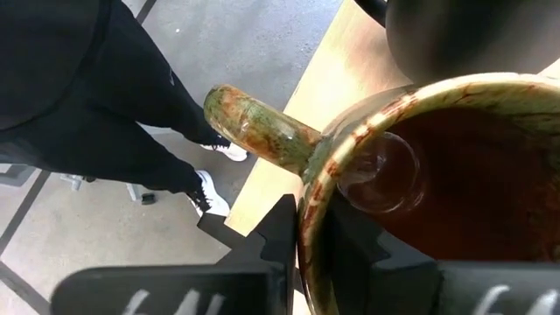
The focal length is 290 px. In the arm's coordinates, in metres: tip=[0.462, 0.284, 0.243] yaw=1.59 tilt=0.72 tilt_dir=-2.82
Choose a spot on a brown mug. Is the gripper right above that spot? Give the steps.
Brown mug: at (458, 135)
Going straight down, the gripper lands at: (311, 207)
Offset right in the image ≈ 0.064 m
Offset up in the image ≈ 0.033 m
Image right, in the arm's axes = (cos(yaw), sin(yaw)) = (cos(1.59), sin(1.59)) = (-0.019, 1.000)
Image up, in the arm's axes = (-sin(yaw), cos(yaw)) = (-1.000, -0.019)
Move = offset right × image right + offset up × image up = 0.064 × (-0.019, 1.000) + 0.033 × (-1.000, -0.019) = (-0.034, 0.063) m
Goal = tip + move = (0.462, 0.284) + (-0.034, 0.063) = (0.428, 0.347) m
Length of the move = √((-0.034)² + 0.063²) = 0.072 m
Lined up (within 0.02 m)? 0.072 ≥ 0.02, so no
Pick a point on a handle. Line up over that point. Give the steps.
Handle: at (271, 135)
Going straight down, the gripper lands at: (311, 207)
Offset right in the image ≈ -0.012 m
Offset up in the image ≈ 0.023 m
Image right, in the arm's axes = (cos(yaw), sin(yaw)) = (cos(1.59), sin(1.59)) = (-0.019, 1.000)
Image up, in the arm's axes = (-sin(yaw), cos(yaw)) = (-1.000, -0.019)
Move = offset right × image right + offset up × image up = -0.012 × (-0.019, 1.000) + 0.023 × (-1.000, -0.019) = (-0.023, -0.012) m
Goal = tip + move = (0.462, 0.284) + (-0.023, -0.012) = (0.439, 0.272) m
Length of the move = √((-0.023)² + (-0.012)²) = 0.026 m
Lined up before the move (within 0.02 m)? 0.026 ≥ 0.02, so no
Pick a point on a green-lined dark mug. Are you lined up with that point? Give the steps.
Green-lined dark mug: at (516, 97)
Going straight down, the gripper lands at: (311, 207)
Offset right in the image ≈ 0.066 m
Offset up in the image ≈ 0.027 m
Image right, in the arm's axes = (cos(yaw), sin(yaw)) = (cos(1.59), sin(1.59)) = (-0.019, 1.000)
Image up, in the arm's axes = (-sin(yaw), cos(yaw)) = (-1.000, -0.019)
Move = offset right × image right + offset up × image up = 0.066 × (-0.019, 1.000) + 0.027 × (-1.000, -0.019) = (-0.028, 0.065) m
Goal = tip + move = (0.462, 0.284) + (-0.028, 0.065) = (0.434, 0.349) m
Length of the move = √((-0.028)² + 0.065²) = 0.071 m
Lined up (within 0.02 m)? 0.071 ≥ 0.02, so no
